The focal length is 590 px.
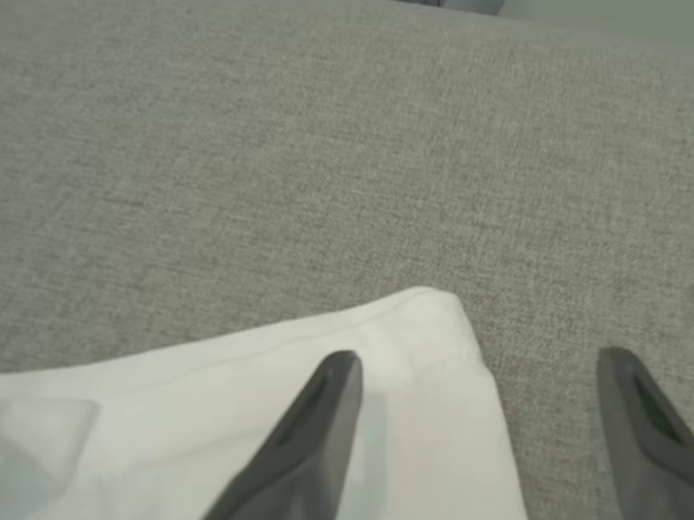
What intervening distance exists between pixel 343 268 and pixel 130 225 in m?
0.054

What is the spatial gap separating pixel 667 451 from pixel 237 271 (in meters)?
0.101

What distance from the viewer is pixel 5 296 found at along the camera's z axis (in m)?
0.147

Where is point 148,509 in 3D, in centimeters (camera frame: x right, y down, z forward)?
(-3.7, 4.7, 11.4)

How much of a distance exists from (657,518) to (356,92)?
5.55 inches

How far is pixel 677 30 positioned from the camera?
45.1cm

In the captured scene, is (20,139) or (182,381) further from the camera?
(20,139)

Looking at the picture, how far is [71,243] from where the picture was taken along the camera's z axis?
0.506 feet

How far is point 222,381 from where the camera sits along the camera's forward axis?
126 mm

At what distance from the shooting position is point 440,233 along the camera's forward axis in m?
0.144

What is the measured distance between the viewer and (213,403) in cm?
12.4

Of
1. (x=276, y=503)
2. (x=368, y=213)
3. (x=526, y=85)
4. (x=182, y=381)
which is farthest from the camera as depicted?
(x=526, y=85)

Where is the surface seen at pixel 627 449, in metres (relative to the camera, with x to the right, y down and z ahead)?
(0.041, 0.028, 0.079)

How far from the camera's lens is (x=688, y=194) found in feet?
0.472

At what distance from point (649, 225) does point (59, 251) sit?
0.468ft

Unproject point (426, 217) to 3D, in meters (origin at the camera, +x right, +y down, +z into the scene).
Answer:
(0.020, -0.010, 0.147)

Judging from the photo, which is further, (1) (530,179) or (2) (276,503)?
(1) (530,179)

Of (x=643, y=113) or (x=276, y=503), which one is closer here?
(x=276, y=503)

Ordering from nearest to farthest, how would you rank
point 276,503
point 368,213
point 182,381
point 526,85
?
point 276,503 → point 182,381 → point 368,213 → point 526,85

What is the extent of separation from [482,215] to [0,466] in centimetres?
11.2

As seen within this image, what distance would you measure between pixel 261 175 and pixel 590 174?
86mm

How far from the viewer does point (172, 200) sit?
159mm

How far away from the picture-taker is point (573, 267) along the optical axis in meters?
0.134
